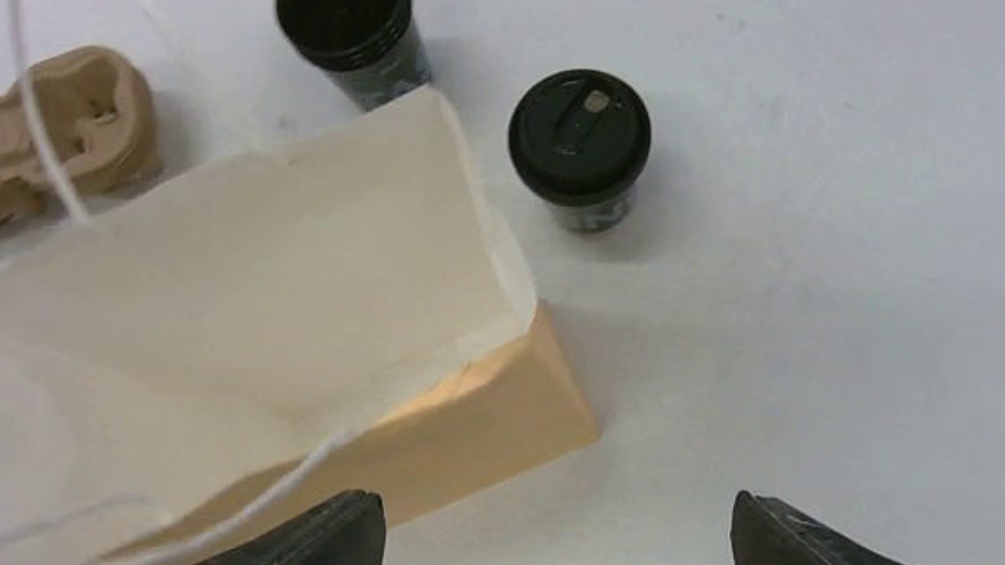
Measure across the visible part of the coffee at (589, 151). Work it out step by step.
Actual span ≈ 8.5 cm
Edge pixels: (511, 122), (641, 171)
Span in pixels = √((641 - 511)² + (171 - 122)²) = 139 px
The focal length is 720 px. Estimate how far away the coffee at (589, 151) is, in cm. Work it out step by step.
Distance = focal length · actual span / span in pixels = 720 · 8.5 / 139 = 44.0 cm
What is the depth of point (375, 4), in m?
0.477
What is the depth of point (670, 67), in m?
0.540
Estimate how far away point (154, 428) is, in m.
0.357
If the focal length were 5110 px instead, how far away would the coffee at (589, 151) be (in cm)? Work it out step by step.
Distance = focal length · actual span / span in pixels = 5110 · 8.5 / 139 = 312.5 cm
